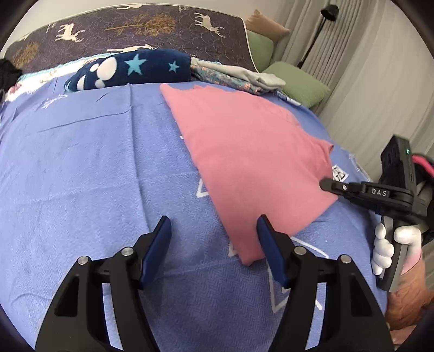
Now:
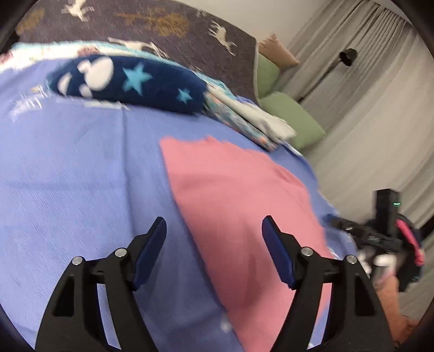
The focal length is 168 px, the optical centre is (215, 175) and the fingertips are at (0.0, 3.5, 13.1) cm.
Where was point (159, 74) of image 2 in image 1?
[150, 56]
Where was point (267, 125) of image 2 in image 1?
[247, 73]
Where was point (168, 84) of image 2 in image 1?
[159, 61]
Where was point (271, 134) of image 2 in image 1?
[253, 79]
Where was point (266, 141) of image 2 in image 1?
[249, 86]
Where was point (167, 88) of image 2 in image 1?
[159, 64]
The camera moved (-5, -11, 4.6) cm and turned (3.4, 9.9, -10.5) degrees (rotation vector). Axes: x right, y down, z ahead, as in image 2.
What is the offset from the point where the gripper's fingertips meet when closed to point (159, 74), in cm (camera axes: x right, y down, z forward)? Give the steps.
Match in image 1: (150, 56)
Lens distortion: too large to triangulate
Estimated depth ≈ 24.5 cm
Right of the camera ≈ -9.9 cm
Down from the camera ≈ -18.0 cm
Offset = (right, down, depth) − fingertips = (-9.9, -18.0, 24.5) − (0.0, 3.5, 13.1) = (-9.9, -21.5, 11.4) cm
Between the fingers? no
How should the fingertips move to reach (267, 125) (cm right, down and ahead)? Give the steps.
Match in image 1: (247, 73)
Lens distortion: too large to triangulate
Estimated depth ≈ 32.7 cm
Right of the camera ≈ 11.0 cm
Down from the camera ≈ -10.6 cm
Offset = (right, down, depth) − fingertips = (11.0, -10.6, 32.7) − (0.0, 3.5, 13.1) = (11.0, -14.1, 19.6) cm
Between the fingers? no
